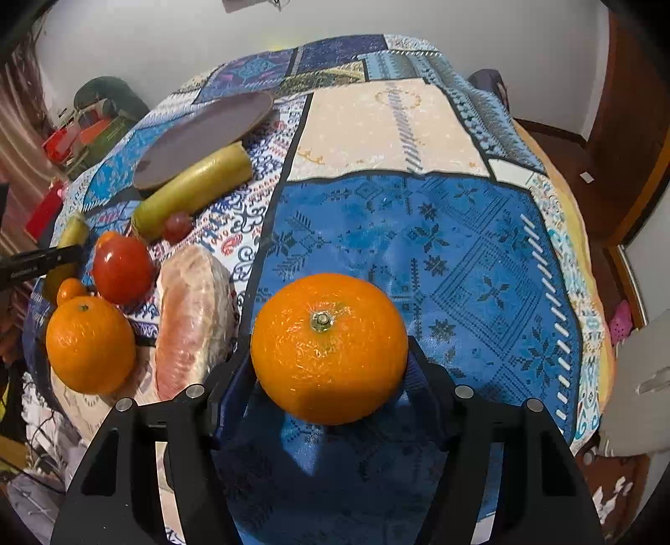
### Find a large orange and give the pixel.
<328, 347>

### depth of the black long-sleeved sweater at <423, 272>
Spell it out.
Not in the image.

